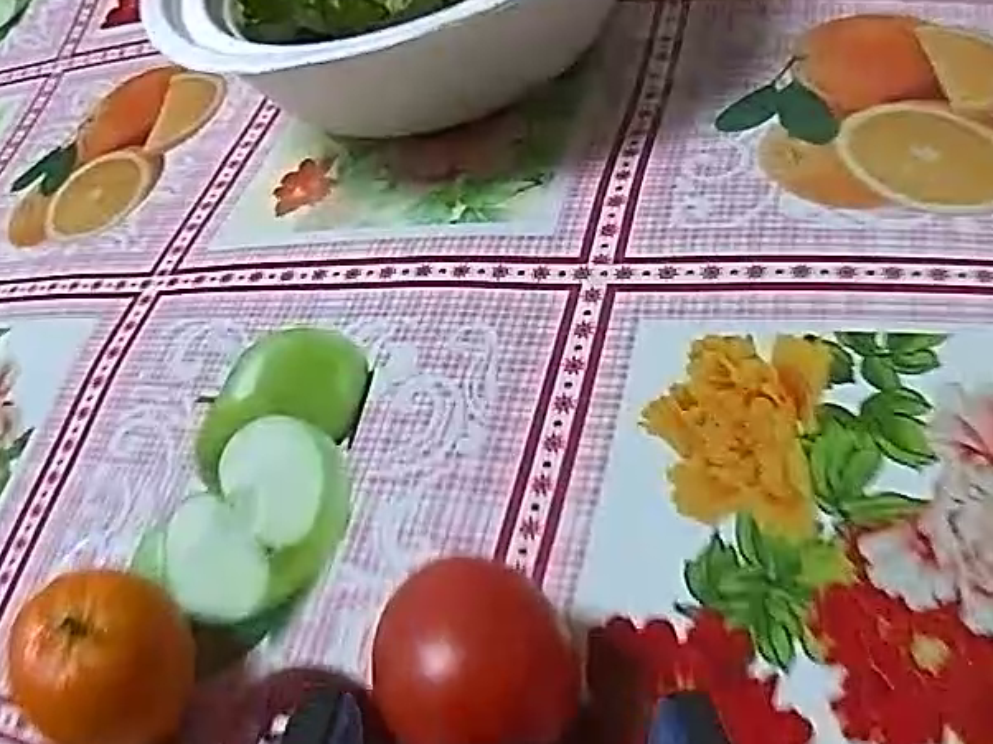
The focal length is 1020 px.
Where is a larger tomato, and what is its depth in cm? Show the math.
Position in the image: (475, 655)
Endpoints: (368, 683), (571, 636)
Apparent span = √((571 - 368)² + (683 - 636)²) = 208 px
Real span ≈ 3.1 cm
Distance from the camera = focal length × real span / apparent span = 1020 × 3.1 / 208 = 15.2 cm
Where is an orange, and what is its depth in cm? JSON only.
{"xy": [101, 659], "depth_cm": 16.1}
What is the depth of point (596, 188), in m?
0.23
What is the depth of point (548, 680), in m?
0.14
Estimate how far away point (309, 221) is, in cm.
25.7
